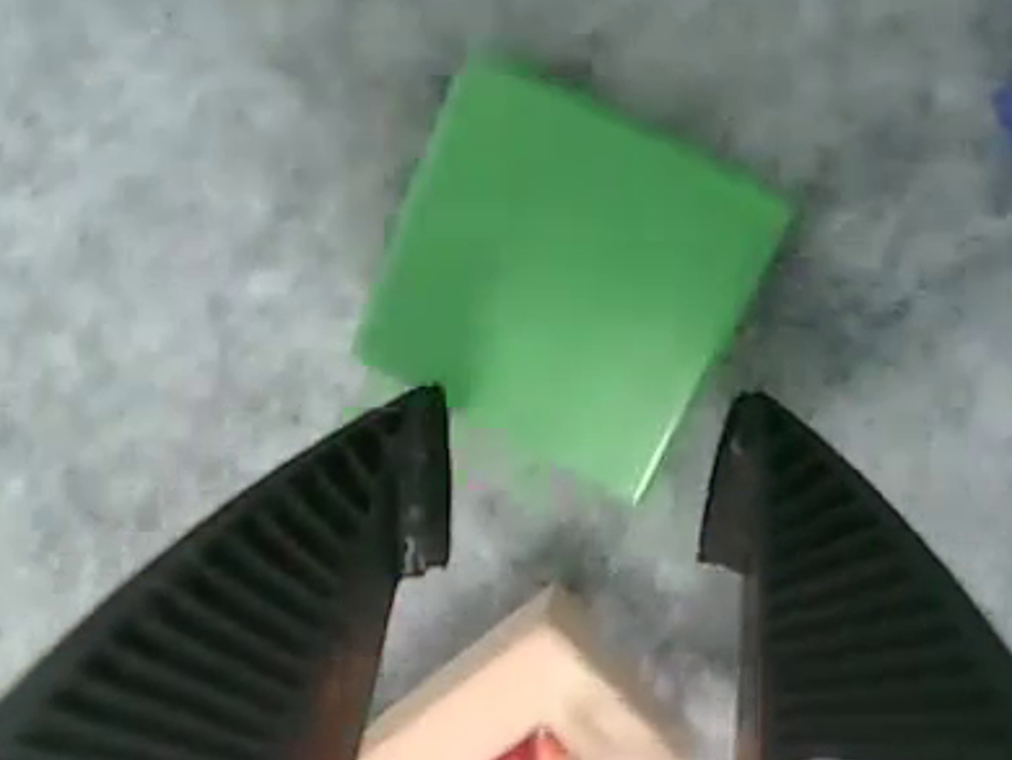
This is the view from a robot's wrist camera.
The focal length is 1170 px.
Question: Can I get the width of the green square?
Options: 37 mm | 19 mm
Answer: 37 mm

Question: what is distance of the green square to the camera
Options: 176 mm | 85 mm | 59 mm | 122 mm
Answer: 122 mm

